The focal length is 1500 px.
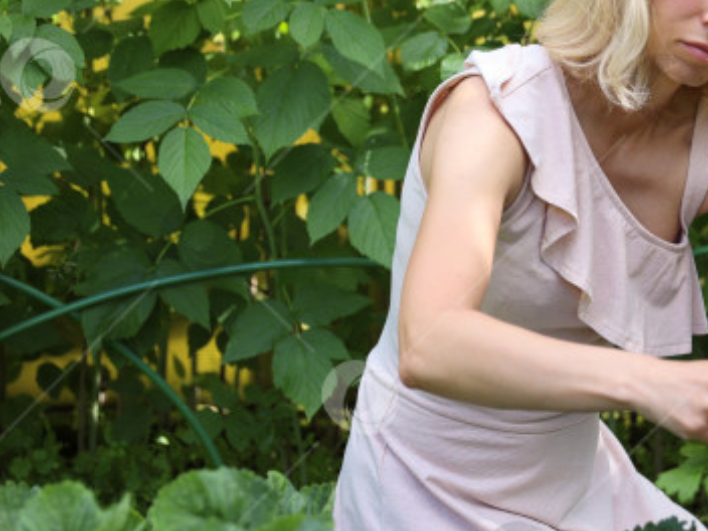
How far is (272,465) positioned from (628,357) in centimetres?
182

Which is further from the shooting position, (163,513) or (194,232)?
(194,232)

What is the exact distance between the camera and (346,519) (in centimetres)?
200

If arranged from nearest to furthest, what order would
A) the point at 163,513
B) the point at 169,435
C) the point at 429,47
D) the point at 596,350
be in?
the point at 163,513
the point at 596,350
the point at 429,47
the point at 169,435

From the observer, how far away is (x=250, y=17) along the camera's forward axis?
226cm

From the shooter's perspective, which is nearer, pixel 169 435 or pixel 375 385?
pixel 375 385

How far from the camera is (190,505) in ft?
3.27

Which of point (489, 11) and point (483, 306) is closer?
point (483, 306)

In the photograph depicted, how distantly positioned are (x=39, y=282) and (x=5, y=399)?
1.01 feet

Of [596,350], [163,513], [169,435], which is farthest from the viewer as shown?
[169,435]

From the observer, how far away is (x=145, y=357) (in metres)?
2.97

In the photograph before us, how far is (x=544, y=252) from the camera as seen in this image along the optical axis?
1808 mm

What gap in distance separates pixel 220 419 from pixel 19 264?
1.53 feet

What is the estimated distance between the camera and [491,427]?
6.09 feet

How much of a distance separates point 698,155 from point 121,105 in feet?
3.79

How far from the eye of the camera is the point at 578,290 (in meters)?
1.86

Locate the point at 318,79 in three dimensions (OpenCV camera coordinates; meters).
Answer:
(-0.05, -0.29, 2.36)

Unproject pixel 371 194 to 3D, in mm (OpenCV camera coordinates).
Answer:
(28, -115, 2412)

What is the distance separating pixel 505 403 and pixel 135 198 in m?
1.40

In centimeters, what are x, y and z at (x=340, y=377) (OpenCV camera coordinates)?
(-2, 18, 249)

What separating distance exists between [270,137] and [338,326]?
0.57 metres

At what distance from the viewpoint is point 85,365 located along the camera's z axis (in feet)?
9.92

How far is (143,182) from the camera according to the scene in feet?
8.78
